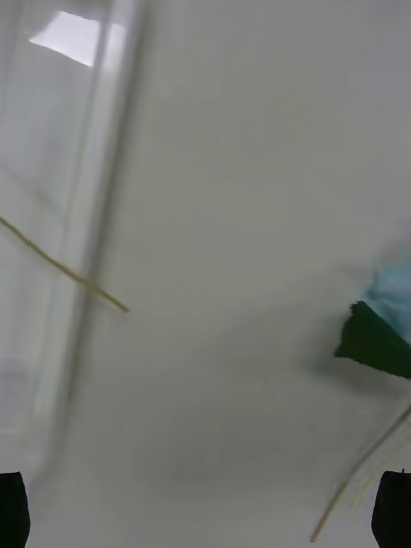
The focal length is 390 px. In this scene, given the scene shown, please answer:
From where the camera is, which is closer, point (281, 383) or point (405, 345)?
point (405, 345)

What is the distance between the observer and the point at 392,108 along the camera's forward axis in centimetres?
31.1

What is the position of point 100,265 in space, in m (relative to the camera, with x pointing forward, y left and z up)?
(0.282, 0.075, 0.006)

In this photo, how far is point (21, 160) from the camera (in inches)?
10.04

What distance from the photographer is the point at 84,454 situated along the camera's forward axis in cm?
29.9

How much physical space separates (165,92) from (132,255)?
0.12 meters

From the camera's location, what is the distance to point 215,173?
0.29 meters

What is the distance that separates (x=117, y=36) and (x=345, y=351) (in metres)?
0.24

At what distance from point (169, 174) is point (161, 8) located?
108mm

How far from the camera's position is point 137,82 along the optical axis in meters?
0.27

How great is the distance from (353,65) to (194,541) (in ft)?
1.35

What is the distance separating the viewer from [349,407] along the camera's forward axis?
0.34 metres

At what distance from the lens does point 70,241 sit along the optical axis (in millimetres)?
266

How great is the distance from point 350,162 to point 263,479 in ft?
0.91

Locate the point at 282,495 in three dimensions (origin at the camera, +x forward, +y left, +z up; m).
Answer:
(0.342, -0.069, -0.199)

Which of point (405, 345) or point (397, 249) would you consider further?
point (397, 249)

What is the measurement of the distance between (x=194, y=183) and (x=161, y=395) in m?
0.17

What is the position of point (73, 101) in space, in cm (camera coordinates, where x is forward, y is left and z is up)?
(25.6, 8.5, 11.2)

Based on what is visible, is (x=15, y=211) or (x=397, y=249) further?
(x=397, y=249)

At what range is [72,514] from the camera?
30.4cm

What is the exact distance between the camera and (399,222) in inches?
12.84
